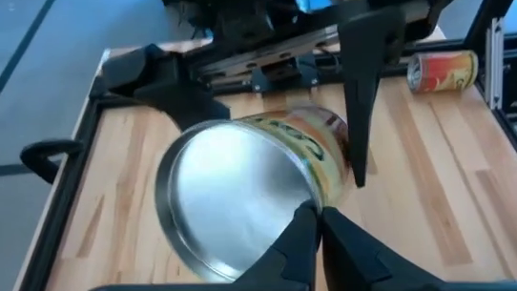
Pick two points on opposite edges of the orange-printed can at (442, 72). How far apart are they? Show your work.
Actual size ≈ 6.5 cm
Edges: (441, 53), (444, 90)
Size in the image = √((444 − 441)² + (90 − 53)²) = 37 px
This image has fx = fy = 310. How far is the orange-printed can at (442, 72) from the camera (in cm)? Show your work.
Depth = focal length × actual size / size in the image = 310 × 6.5 / 37 = 54.5 cm
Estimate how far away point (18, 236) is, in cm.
138.1
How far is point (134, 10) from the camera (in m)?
2.420
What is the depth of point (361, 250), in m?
0.073
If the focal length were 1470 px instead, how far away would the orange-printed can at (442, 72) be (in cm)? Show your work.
Depth = focal length × actual size / size in the image = 1470 × 6.5 / 37 = 258.2 cm
